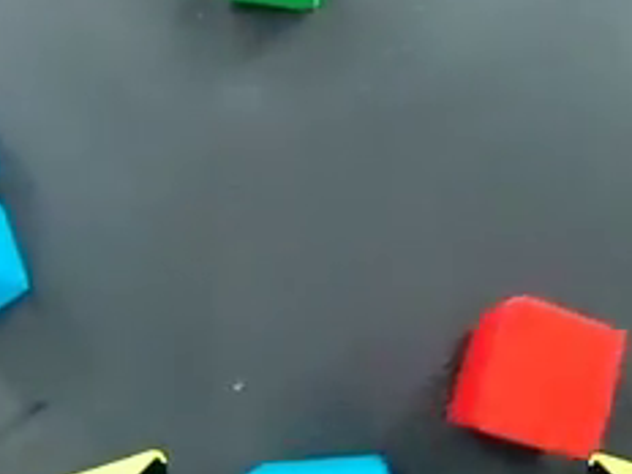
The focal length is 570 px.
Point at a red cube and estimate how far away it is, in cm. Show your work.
Location: (540, 377)
Edges: (519, 441), (560, 308)
Apparent span = √((560 - 519)² + (441 - 308)²) = 139 px
Actual span ≈ 3.1 cm
Depth = focal length · actual span / apparent span = 570 · 3.1 / 139 = 12.7 cm
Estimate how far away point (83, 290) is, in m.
0.148
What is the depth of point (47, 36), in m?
0.168
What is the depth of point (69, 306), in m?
0.147
